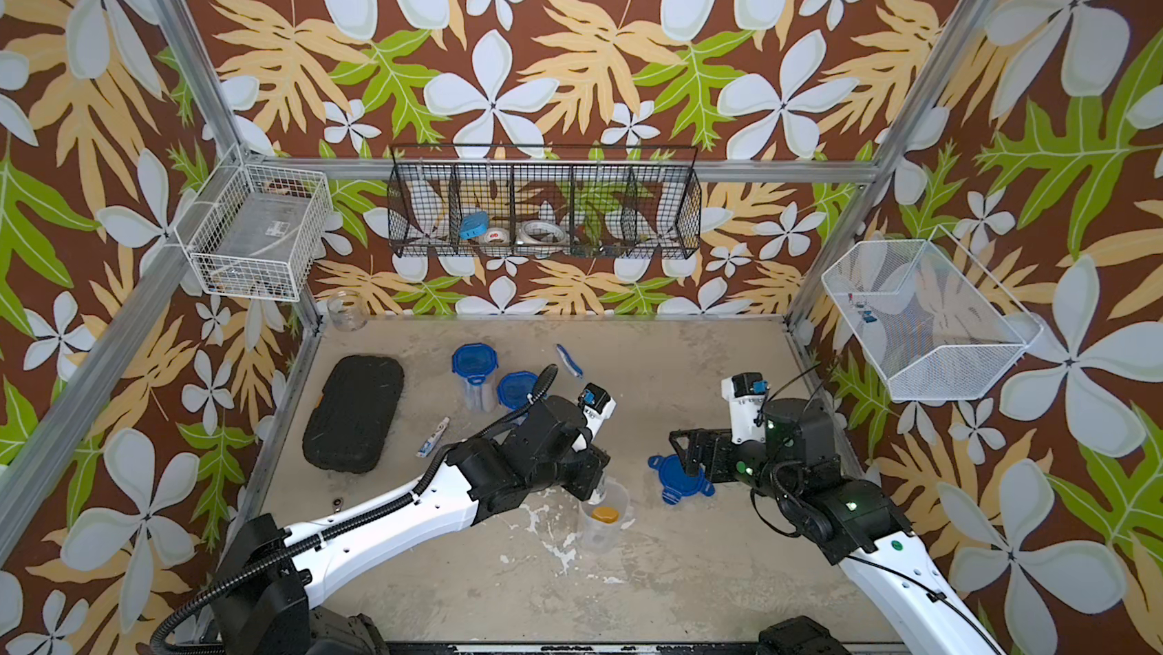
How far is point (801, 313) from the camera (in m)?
1.230
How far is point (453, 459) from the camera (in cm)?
55.1
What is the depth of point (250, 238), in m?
0.865
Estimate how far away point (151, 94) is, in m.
0.738
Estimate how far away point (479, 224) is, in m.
0.969
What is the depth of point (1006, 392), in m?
0.698
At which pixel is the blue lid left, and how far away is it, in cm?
(474, 362), 97.8 cm
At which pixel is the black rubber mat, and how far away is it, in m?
(353, 383), 1.033 m
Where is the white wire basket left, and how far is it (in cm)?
(251, 228), 87.7 cm
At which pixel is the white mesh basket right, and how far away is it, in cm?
(934, 325), 83.2 cm
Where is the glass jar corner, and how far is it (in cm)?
(348, 310), 123.7 cm
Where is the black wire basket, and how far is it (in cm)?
(468, 202), 99.5 cm
